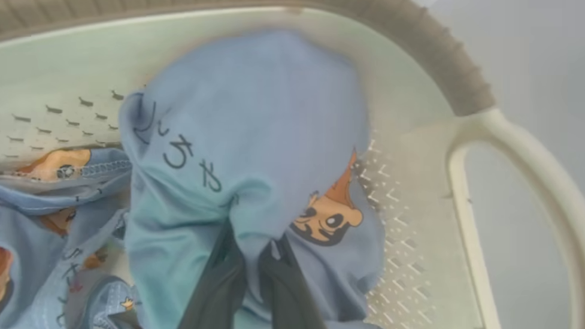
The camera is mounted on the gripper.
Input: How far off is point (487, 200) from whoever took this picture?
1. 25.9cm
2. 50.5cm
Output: 1
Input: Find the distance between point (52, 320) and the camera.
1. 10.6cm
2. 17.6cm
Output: 1
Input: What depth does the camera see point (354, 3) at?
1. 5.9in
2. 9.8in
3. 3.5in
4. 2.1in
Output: 3
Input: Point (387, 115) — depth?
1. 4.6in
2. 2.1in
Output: 1
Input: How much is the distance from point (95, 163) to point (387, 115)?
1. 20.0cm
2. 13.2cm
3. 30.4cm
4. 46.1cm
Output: 2
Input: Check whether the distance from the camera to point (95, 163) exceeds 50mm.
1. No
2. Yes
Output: 2
